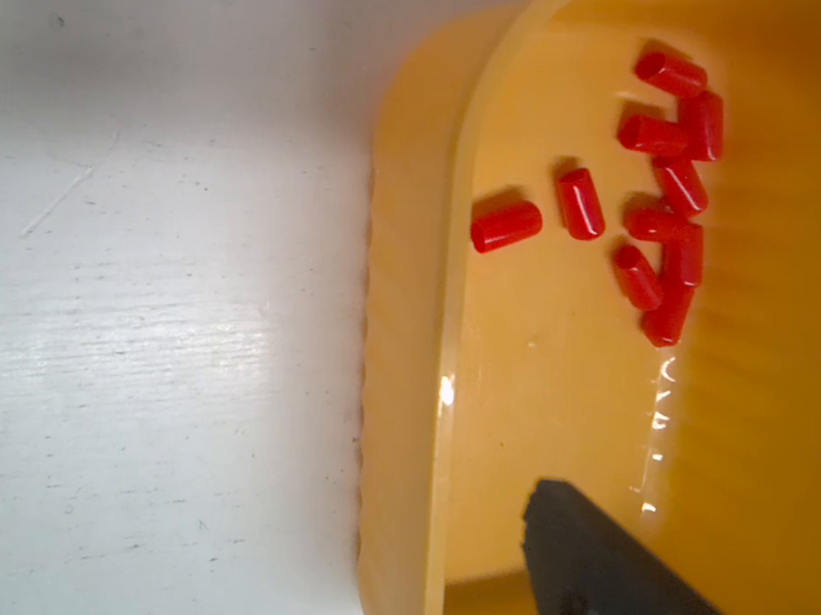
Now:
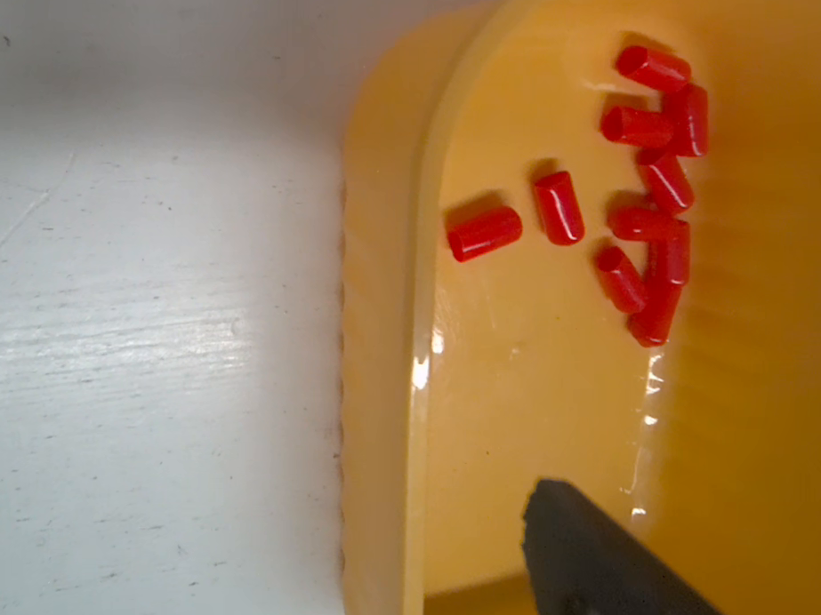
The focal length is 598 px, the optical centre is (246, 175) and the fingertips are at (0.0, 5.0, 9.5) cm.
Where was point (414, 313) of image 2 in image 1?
[446, 287]
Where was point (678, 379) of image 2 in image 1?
[688, 379]
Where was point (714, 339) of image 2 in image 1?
[725, 341]
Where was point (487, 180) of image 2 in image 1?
[509, 175]
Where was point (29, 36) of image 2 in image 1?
[79, 18]
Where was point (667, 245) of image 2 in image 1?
[681, 247]
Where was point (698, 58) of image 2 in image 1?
[715, 66]
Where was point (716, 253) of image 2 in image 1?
[728, 257]
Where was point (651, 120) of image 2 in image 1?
[667, 129]
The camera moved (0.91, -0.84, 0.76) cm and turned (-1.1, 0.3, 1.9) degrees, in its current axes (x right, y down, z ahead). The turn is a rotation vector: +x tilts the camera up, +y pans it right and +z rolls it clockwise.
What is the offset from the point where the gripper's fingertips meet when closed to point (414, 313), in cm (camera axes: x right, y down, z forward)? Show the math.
Match in image 1: (446, 287)
Lens distortion: small
With the camera's turn undone = (446, 287) rotated by (1.1, -0.3, -1.9) degrees = (445, 268)
Disparity in y = 268 - 313 = -45 px
Pixels from centre = 268 - 175 = 93 px
Depth = (focal length * move down - pixels from centre * move ahead) / disparity = (598 * (-0.84) - 93 * 0.76) / (-45) = (-502.32 - 70.68) / (-45) = -573 / (-45) = 12.7 cm
Right of the camera ≈ 3.6 cm
Down from the camera ≈ 2.7 cm
Offset = (right, down, depth) - fingertips = (3.6, 2.7, 12.7) - (0.0, 5.0, 9.5) = (3.6, -2.3, 3.2) cm
Would the fingertips close on that exact spot? no
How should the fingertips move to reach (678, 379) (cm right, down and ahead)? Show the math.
Match in image 1: (688, 379)
Lens distortion: small
With the camera's turn undone = (688, 379) rotated by (1.1, -0.3, -1.9) degrees = (687, 351)
Disparity in y = 351 - 379 = -28 px
Pixels from centre = 351 - 175 = 176 px
Depth = (focal length * move down - pixels from centre * move ahead) / disparity = (598 * (-0.84) - 176 * 0.76) / (-28) = (-502.32 - 133.76) / (-28) = -636.08 / (-28) = 22.7 cm
Right of the camera ≈ 16.4 cm
Down from the camera ≈ 7.3 cm
Offset = (right, down, depth) - fingertips = (16.4, 7.3, 22.7) - (0.0, 5.0, 9.5) = (16.4, 2.3, 13.2) cm
Would the fingertips close on that exact spot? no
